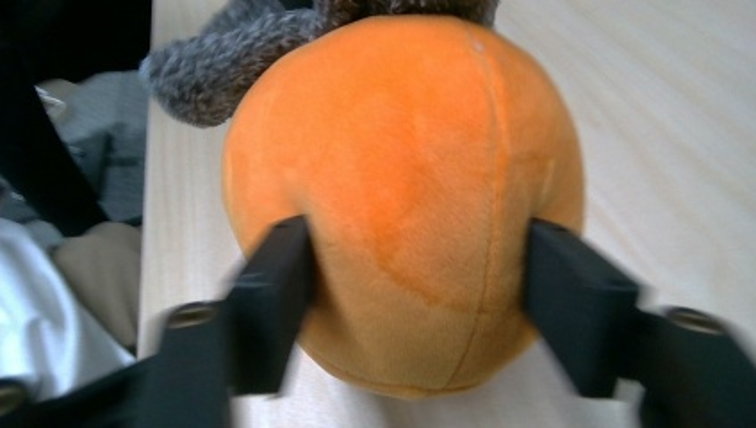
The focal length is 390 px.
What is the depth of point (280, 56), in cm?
13.2
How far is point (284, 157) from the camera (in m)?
0.089
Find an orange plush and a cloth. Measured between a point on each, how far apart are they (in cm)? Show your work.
Orange plush: at (402, 139), depth ≈ 8.1 cm
Cloth: at (59, 350), depth ≈ 23.0 cm
Gap in the image plane ≈ 21.8 cm
Depth gap = 23.0 − 8.1 = 14.9 cm
Total distance = √(gap in the image plane² + depth gap²) = √(21.8² + 14.9²) = 26.4 cm
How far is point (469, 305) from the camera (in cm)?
8.3
